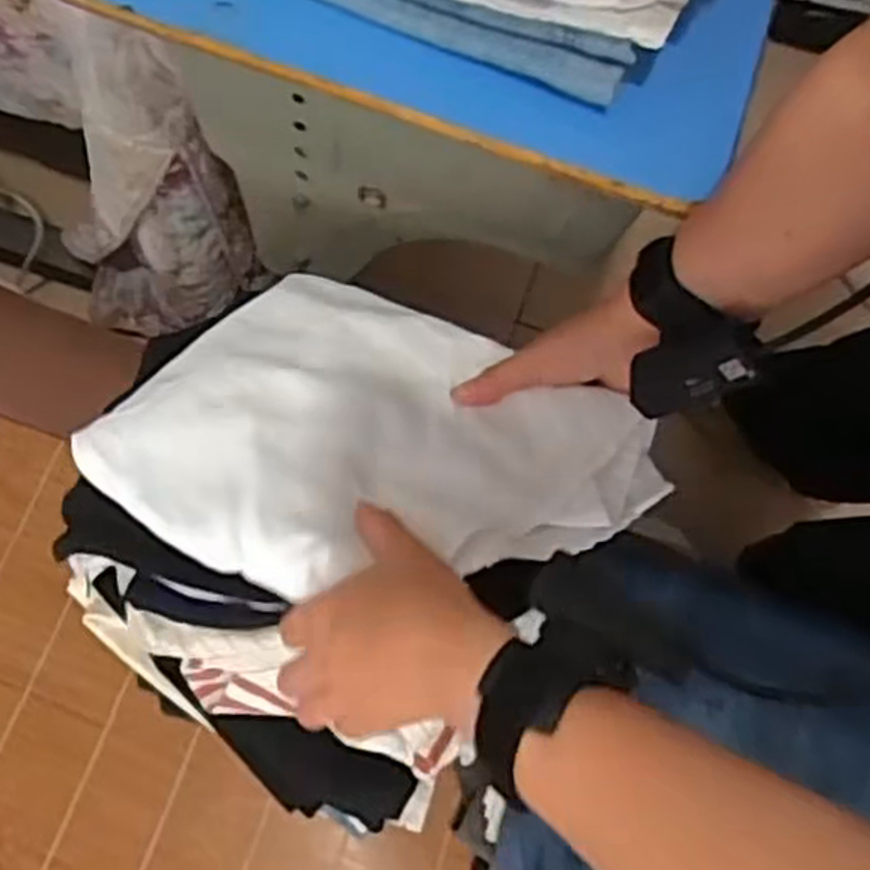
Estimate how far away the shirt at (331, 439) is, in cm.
56.0
